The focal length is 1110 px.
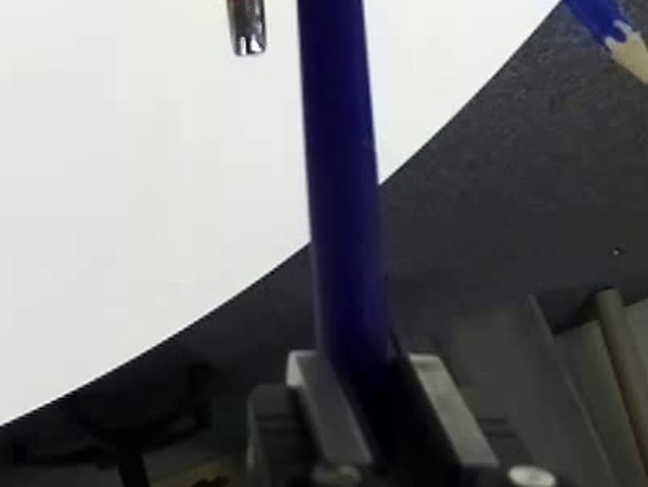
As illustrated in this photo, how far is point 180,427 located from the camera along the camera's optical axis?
10.021 ft

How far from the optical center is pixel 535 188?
262.2cm

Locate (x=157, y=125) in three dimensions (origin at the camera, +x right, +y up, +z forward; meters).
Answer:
(-0.072, 0.050, 0.470)

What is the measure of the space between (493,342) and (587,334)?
544mm

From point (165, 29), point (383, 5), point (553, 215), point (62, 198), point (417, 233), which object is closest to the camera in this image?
point (165, 29)

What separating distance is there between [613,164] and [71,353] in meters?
2.144

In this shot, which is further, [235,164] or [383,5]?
[235,164]

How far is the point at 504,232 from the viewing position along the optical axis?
2.787 metres

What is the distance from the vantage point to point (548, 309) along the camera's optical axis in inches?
137.14

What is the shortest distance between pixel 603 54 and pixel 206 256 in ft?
5.562

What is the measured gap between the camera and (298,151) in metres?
0.534

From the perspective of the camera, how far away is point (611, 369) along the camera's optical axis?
11.735ft

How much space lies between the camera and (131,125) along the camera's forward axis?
0.463m

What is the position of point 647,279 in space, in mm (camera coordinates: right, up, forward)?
(953, -113, 3526)

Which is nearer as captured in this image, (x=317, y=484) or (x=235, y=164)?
(x=317, y=484)

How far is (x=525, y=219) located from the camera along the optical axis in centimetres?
277.0

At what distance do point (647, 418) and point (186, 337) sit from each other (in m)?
1.510

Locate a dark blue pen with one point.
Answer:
(336, 86)
